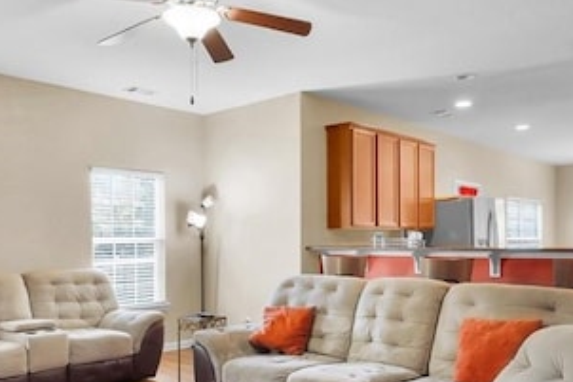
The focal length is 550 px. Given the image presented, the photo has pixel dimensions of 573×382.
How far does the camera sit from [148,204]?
6081mm

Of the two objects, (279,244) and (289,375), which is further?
(279,244)

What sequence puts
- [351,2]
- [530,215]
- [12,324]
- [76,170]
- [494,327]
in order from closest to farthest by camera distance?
[494,327]
[351,2]
[12,324]
[76,170]
[530,215]

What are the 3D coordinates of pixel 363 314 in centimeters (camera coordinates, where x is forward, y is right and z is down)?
(362, 50, 83)

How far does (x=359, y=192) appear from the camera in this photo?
5940 millimetres

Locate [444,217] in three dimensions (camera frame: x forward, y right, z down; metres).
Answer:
(6.99, 1.97, 0.36)

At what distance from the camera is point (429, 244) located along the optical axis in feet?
23.5

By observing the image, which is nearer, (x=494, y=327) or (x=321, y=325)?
(x=494, y=327)

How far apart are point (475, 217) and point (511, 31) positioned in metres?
3.07

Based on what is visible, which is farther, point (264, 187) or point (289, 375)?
point (264, 187)

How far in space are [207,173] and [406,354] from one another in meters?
3.77

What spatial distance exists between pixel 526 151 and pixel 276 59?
639 cm

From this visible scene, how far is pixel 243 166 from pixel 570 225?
7.93 metres

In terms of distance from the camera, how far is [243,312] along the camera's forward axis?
19.5 feet

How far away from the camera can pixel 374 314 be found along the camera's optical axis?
3573mm

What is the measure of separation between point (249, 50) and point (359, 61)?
0.96 metres

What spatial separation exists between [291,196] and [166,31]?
2.18 metres

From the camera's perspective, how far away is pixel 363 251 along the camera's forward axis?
16.9 feet

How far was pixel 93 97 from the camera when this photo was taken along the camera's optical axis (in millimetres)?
5567

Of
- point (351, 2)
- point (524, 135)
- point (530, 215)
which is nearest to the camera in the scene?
point (351, 2)

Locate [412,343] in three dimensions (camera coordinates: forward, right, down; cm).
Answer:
(332, 76, 93)

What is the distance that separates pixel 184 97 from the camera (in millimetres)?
5807

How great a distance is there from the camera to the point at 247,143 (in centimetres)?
607
